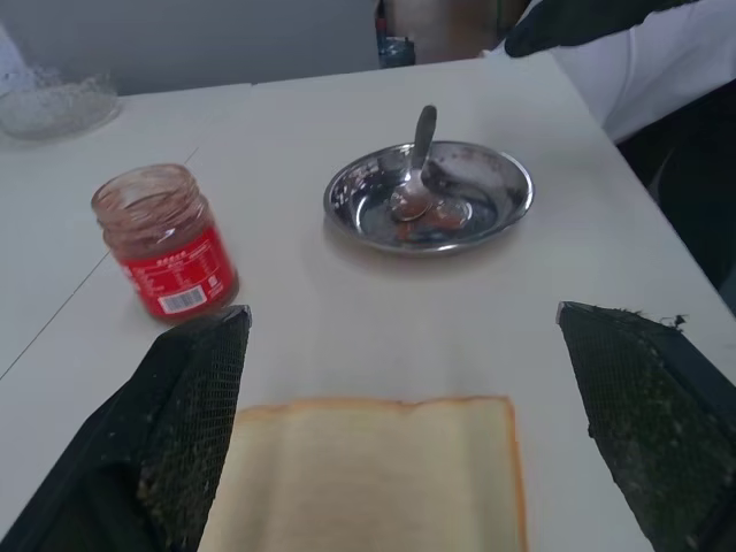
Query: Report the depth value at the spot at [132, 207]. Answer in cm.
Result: Approximately 23.7 cm.
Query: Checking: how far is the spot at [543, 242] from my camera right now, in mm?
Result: Approximately 299 mm.
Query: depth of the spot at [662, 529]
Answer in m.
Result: Approximately 0.067 m.
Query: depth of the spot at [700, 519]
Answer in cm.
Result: Approximately 6.0 cm.
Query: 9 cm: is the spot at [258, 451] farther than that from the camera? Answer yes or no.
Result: Yes.
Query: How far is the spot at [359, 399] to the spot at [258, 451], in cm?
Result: Approximately 5.0 cm.
